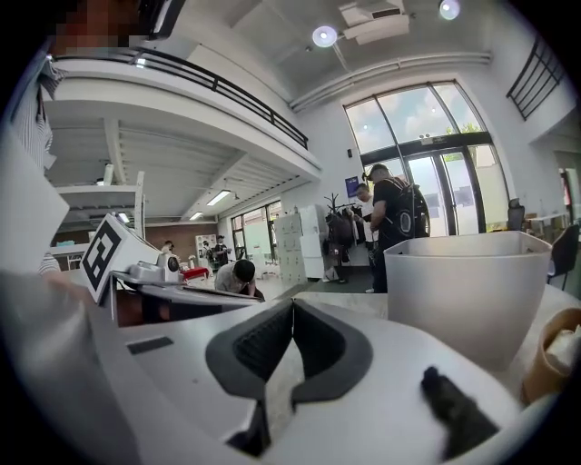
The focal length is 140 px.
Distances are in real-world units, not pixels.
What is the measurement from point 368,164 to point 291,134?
208.6 cm

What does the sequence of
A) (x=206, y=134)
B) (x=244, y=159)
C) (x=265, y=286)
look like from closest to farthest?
(x=206, y=134), (x=244, y=159), (x=265, y=286)

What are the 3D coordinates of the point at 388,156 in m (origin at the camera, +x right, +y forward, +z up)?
(2.299, 2.655, 1.806)

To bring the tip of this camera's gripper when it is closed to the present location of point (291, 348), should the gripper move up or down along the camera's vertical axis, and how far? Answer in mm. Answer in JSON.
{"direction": "down", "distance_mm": 279}

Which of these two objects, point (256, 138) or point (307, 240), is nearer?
point (256, 138)

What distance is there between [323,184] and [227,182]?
2.521 m

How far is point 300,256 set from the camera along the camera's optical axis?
343.3 cm

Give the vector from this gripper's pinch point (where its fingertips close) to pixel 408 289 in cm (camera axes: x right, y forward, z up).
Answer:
(26.8, 13.6, -7.6)

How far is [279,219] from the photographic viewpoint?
3.790 m

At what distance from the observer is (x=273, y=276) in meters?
4.512

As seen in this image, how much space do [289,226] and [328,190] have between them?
53.92 inches

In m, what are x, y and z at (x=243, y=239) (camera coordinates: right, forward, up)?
(-2.044, 5.527, -0.303)

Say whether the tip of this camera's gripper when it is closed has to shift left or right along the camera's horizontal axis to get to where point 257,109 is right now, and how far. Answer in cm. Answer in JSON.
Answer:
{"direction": "left", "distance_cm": 73.2}

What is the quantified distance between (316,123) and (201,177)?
136.03 inches

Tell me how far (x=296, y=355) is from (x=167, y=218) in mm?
7010

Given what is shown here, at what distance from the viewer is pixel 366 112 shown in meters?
2.811

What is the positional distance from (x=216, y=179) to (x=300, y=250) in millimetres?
2588

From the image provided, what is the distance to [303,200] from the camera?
376.7 cm

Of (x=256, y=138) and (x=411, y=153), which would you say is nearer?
(x=256, y=138)

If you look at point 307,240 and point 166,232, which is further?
point 166,232

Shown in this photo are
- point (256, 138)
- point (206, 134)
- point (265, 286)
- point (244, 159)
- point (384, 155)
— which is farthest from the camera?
point (265, 286)

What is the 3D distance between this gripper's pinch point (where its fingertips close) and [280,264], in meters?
3.951

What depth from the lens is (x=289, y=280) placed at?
3.795 m

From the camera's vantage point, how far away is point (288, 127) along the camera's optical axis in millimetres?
3018

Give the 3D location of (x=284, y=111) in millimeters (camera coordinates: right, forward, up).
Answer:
(-231, 3091, 3356)

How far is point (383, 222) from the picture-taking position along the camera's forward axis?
103.5 cm

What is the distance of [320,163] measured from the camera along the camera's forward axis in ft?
11.108
